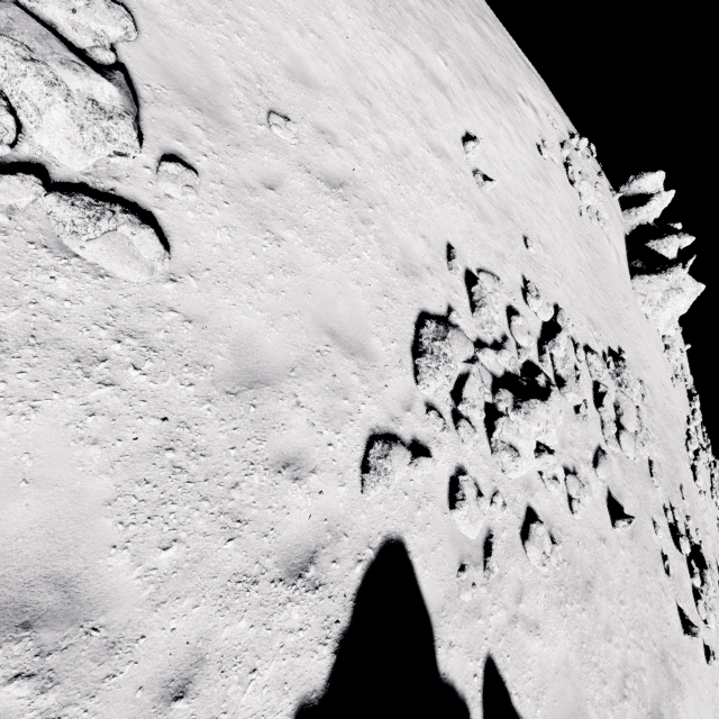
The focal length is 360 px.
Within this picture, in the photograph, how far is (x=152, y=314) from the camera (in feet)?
12.9

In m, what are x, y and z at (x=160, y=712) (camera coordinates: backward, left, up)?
(-3.00, 1.67, -2.95)

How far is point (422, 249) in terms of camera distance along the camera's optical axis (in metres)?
7.82

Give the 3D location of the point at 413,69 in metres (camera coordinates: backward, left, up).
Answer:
(-10.04, -1.52, 8.11)

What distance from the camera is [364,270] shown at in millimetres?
6406

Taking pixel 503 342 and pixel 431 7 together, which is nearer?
pixel 503 342

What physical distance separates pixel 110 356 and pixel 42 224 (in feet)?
4.79

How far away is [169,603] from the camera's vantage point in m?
3.25

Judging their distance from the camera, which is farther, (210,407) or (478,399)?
(478,399)

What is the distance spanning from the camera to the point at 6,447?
289 centimetres

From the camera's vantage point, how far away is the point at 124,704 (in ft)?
9.45

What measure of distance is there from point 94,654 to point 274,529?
1.71m

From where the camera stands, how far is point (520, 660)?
612cm

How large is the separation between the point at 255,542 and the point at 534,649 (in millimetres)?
5910

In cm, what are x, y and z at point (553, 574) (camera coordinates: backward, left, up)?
(-752, -405, -450)

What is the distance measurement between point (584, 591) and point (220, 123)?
11.7 metres

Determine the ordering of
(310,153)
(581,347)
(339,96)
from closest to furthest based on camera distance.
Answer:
(310,153) < (339,96) < (581,347)

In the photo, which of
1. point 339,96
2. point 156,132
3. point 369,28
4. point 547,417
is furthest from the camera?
point 369,28

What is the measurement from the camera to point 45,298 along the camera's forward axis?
3352 mm

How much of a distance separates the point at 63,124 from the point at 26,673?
4789 mm

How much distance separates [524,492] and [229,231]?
7.48 meters

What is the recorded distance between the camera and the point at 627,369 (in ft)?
44.9

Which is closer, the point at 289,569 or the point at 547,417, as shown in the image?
the point at 289,569
